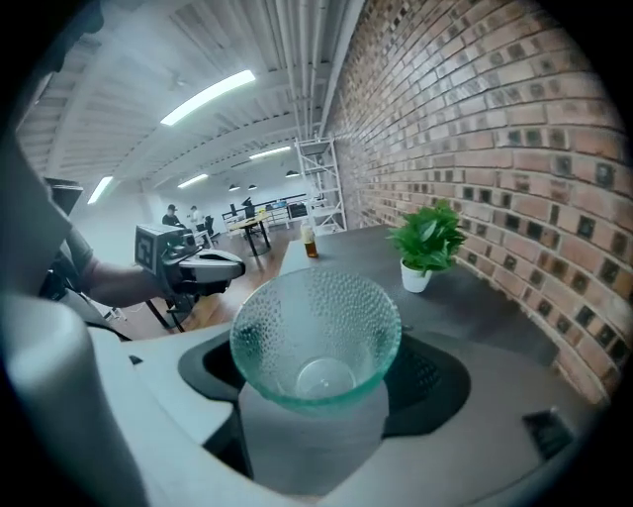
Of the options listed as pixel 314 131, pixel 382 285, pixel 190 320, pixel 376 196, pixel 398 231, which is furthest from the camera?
pixel 314 131

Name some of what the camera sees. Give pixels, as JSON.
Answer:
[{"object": "dimpled glass cup", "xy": [316, 326]}]

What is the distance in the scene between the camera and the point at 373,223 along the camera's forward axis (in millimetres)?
1423

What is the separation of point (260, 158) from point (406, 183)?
5148mm

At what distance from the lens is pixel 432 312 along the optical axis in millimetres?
346

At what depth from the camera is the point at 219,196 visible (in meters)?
4.662

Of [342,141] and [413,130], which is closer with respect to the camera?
[413,130]

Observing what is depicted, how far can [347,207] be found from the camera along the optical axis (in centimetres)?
238.3

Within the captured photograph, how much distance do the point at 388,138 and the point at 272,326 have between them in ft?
3.719

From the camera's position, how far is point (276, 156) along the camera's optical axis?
4.466m

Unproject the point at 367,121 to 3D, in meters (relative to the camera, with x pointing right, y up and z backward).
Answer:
(0.398, 1.016, -0.940)

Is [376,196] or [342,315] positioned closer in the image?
[342,315]

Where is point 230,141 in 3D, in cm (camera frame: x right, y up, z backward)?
(-204.9, 255.9, -278.9)

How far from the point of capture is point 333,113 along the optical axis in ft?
5.584

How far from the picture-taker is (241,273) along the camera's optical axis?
0.725ft

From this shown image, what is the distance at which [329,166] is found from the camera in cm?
236.7

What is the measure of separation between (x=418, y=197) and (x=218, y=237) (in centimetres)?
612.5

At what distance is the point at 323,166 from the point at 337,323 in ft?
8.635
